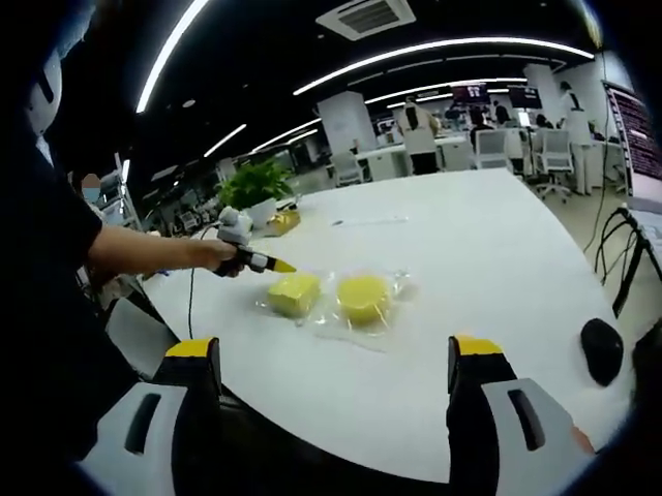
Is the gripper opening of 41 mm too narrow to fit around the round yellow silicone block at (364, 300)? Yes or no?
Yes.
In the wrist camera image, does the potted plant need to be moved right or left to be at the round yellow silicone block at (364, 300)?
Right.
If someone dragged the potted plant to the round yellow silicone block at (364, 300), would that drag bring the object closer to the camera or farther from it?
Closer.
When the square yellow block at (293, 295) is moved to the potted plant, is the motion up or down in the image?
Up.
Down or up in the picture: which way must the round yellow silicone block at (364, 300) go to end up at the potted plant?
Up.
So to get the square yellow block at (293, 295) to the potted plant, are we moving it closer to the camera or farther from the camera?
Farther.
